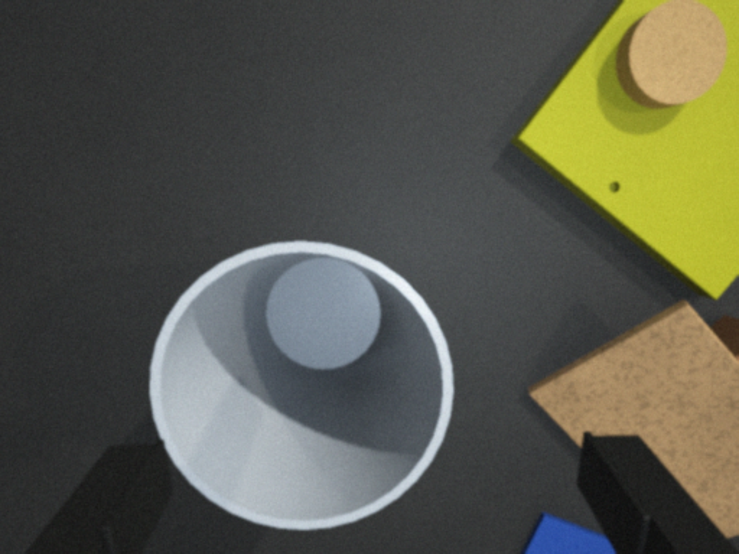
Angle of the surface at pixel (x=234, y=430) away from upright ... 8°
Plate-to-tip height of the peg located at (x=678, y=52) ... 1.2 cm
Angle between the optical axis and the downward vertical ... 9°
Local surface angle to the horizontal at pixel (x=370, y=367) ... 82°
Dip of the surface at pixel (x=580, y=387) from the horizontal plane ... 23°
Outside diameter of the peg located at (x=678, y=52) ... 4.4 cm
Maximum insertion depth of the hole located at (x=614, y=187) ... 0.4 cm
